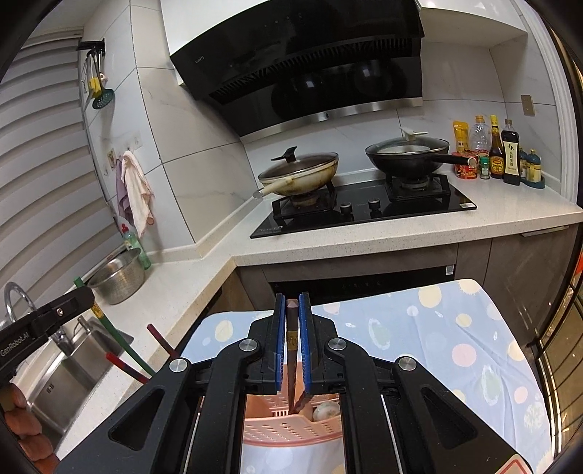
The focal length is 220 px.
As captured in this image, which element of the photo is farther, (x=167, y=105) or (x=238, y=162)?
(x=238, y=162)

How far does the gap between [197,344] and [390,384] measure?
0.51 m

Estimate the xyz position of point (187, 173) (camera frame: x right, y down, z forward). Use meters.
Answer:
(-0.378, -0.256, 0.718)

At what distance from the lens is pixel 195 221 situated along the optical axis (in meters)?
0.75

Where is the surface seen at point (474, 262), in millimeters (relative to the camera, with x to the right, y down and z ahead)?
(527, 50, 496)

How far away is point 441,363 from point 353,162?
942mm

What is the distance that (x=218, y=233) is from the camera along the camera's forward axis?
2.758 ft

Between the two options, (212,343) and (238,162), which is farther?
(238,162)

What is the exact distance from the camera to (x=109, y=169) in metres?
0.69

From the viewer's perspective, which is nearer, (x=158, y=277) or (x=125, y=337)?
(x=125, y=337)

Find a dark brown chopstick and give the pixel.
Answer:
(292, 365)

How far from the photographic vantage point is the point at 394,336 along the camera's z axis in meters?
0.35

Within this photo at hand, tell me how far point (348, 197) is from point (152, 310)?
79.0cm

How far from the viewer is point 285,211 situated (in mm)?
871

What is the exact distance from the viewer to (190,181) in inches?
28.94

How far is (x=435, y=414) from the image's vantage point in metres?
0.04

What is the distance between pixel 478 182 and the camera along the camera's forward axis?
662 mm

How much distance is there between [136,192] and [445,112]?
1340mm
